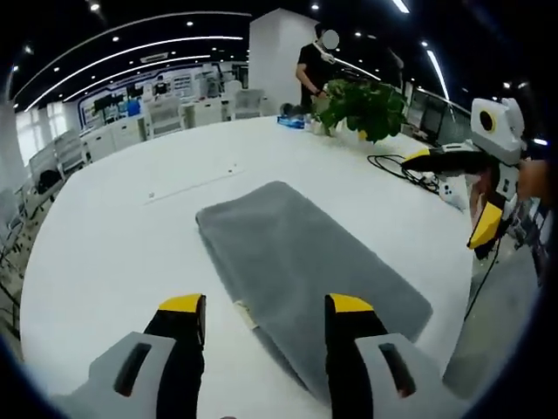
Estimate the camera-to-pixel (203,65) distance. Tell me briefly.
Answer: Its depth is about 13.5 feet.
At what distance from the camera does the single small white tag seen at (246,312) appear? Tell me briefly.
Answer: Close to 0.6 feet.
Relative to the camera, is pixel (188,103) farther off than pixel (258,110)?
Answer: no
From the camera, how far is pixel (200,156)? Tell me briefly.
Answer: The camera is 1.7 feet from pixel (200,156).
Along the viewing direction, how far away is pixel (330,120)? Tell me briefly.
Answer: I'd say 2.0 feet.
